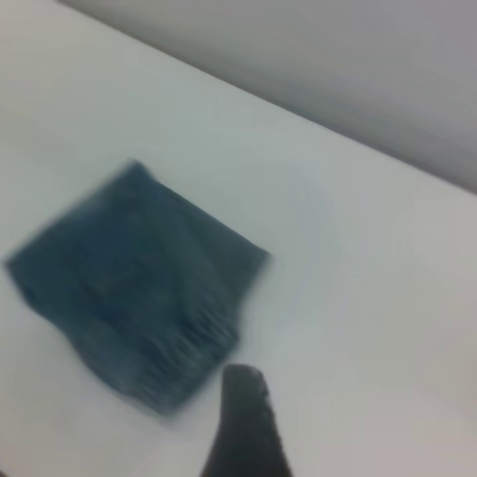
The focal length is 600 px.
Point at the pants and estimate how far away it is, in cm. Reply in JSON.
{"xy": [139, 283], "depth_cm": 67.6}
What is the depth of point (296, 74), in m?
0.834
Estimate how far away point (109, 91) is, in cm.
84.0
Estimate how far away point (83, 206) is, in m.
0.733
